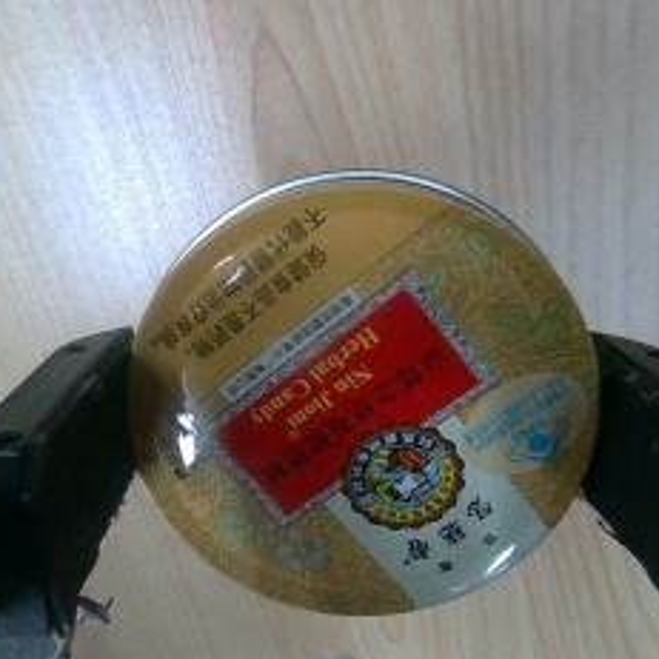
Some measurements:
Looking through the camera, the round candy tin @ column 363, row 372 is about 8cm away.
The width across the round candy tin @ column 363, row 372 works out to 7cm.
